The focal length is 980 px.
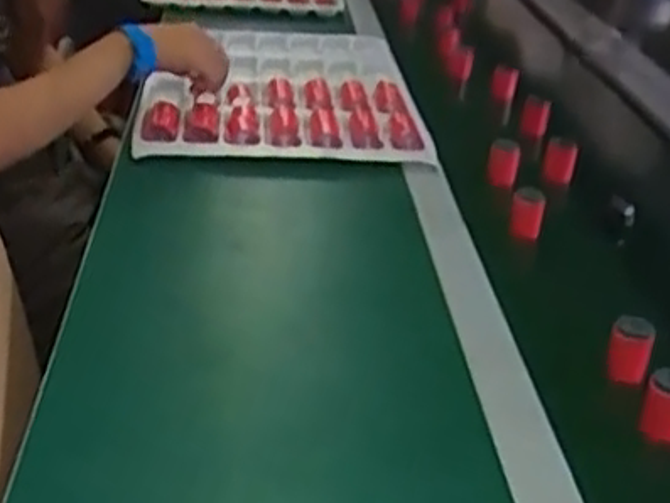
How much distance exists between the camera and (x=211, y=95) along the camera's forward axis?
111.6cm

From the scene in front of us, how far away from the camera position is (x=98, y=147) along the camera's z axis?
4.271 feet

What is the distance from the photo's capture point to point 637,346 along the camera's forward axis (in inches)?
28.36

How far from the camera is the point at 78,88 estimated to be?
3.335ft

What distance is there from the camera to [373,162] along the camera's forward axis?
0.999m

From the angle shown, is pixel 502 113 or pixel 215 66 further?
pixel 502 113

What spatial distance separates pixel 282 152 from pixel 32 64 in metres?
0.339

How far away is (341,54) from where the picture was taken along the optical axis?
132.6 cm

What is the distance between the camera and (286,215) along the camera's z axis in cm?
92.2

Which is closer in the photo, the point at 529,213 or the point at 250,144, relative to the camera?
the point at 529,213

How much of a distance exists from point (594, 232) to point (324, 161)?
11.11 inches

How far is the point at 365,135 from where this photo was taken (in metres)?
1.047

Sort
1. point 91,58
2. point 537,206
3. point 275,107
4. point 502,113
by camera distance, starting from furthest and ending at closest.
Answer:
point 502,113 → point 275,107 → point 91,58 → point 537,206

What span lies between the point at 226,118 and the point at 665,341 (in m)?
0.500

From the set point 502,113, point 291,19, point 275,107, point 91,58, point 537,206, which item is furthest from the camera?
point 291,19

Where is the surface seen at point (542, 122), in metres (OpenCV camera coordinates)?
(0.239, -0.149, 1.152)

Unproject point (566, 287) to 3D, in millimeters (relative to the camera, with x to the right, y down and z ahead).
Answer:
(258, 41, 1117)

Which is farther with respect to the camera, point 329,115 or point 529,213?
point 329,115

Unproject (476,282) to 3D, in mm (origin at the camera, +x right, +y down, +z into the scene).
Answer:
(121, 27, 850)

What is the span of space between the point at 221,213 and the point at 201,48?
225mm

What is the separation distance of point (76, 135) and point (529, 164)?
59.8cm

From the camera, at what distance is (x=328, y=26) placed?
1.472 metres

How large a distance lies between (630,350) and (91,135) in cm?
82.3
